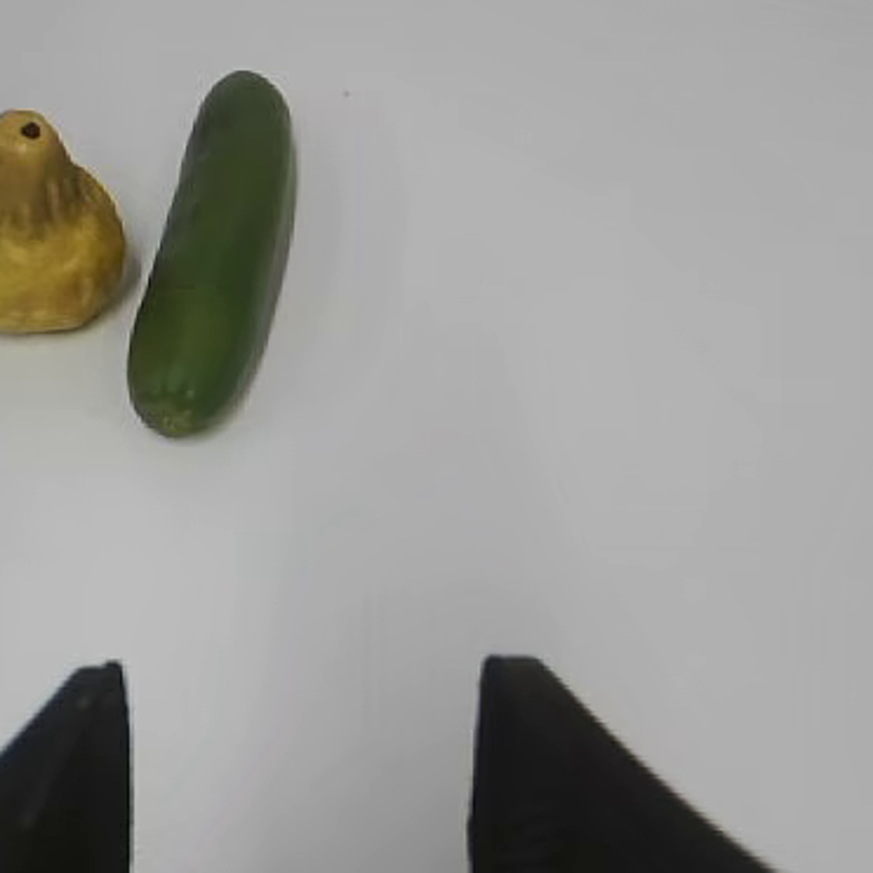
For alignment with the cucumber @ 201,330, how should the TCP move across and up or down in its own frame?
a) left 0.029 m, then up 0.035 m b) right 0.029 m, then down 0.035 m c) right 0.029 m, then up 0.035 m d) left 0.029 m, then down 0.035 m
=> d) left 0.029 m, then down 0.035 m
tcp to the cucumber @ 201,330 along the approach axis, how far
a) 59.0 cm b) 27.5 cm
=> b) 27.5 cm
